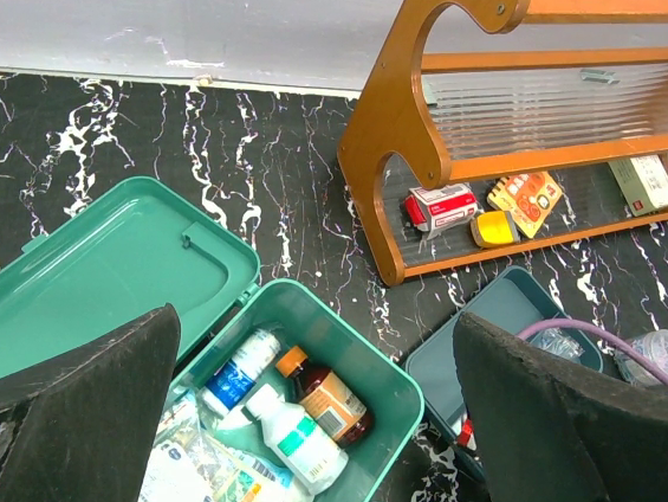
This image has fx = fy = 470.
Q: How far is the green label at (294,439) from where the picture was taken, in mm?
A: It's 392 mm away.
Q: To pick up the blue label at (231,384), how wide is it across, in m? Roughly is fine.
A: Around 0.03 m across.
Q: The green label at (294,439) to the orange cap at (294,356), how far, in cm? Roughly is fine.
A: About 7 cm apart.
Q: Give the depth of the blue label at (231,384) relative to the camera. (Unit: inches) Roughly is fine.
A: The blue label at (231,384) sits about 16 in away.
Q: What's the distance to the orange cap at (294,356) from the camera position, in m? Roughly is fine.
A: Approximately 0.43 m.
